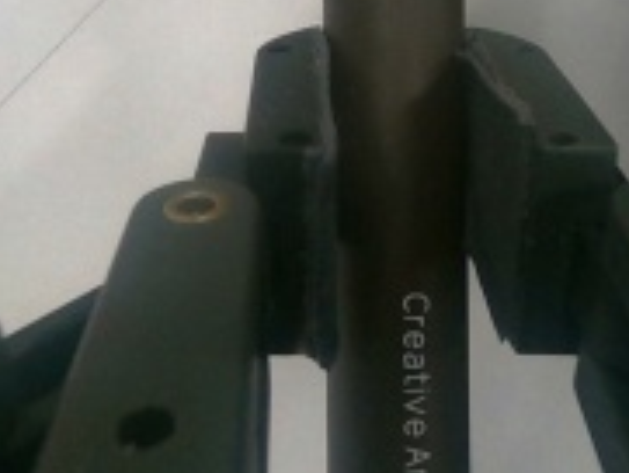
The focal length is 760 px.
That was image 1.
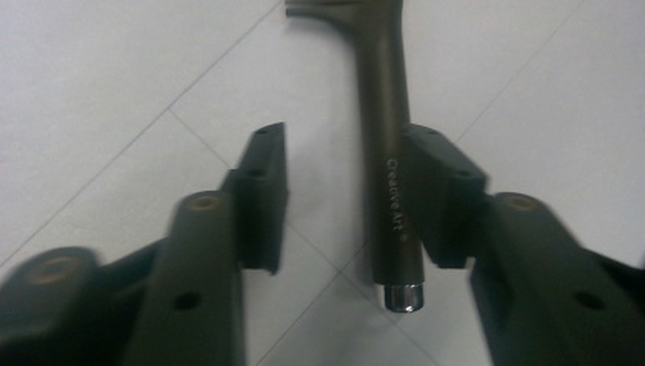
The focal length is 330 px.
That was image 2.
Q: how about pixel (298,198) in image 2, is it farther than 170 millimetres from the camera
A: No.
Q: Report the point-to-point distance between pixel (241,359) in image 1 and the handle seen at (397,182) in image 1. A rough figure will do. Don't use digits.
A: Thirty-seven millimetres.
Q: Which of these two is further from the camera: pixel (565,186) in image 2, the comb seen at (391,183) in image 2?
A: Pixel (565,186) in image 2.
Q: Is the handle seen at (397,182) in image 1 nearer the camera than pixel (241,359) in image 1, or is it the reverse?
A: Pixel (241,359) in image 1.
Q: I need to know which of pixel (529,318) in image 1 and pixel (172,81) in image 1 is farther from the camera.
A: Pixel (172,81) in image 1.
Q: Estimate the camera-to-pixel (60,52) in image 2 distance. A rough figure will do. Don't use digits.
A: One hundred twenty-three millimetres.
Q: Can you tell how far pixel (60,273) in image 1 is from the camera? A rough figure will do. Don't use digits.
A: Two hundred seven millimetres.
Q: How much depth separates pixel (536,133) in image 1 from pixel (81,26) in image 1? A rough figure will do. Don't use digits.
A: One hundred sixty-four millimetres.
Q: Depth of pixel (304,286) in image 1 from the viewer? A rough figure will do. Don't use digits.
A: Eighty-one millimetres.
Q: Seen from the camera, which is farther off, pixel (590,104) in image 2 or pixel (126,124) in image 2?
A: Pixel (590,104) in image 2.
